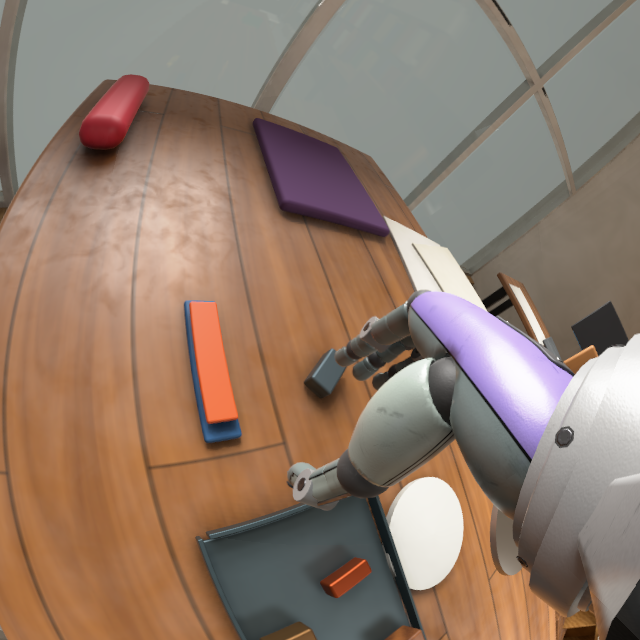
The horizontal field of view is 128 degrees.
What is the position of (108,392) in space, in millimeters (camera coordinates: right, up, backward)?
(-163, -56, -175)

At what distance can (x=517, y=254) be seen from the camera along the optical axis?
210.7cm

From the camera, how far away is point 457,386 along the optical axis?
69mm

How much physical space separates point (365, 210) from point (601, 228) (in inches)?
95.82

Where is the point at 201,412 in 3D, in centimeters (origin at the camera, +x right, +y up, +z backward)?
(-9.3, -7.3, -20.5)

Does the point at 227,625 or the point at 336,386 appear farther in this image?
the point at 336,386

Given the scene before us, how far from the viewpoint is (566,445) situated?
0.108 feet

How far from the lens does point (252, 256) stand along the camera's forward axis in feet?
1.079

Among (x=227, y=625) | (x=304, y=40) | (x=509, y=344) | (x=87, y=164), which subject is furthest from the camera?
(x=304, y=40)

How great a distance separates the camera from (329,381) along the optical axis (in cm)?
27.3

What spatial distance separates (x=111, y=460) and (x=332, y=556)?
0.653 ft

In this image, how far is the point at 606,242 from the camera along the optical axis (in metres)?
1.413

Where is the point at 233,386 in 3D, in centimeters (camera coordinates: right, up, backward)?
(-7.6, -5.8, -23.9)

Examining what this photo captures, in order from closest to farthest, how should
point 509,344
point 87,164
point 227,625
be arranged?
point 509,344 → point 227,625 → point 87,164

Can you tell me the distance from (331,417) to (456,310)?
0.214 m

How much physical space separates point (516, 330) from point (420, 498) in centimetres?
28.0

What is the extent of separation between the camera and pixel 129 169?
28.6 centimetres

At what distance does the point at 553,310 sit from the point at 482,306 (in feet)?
6.431

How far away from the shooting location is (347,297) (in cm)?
38.6

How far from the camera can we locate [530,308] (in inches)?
50.76

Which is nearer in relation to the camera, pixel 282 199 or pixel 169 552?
pixel 169 552

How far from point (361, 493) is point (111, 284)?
0.260 meters

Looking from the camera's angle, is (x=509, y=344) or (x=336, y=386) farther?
(x=336, y=386)
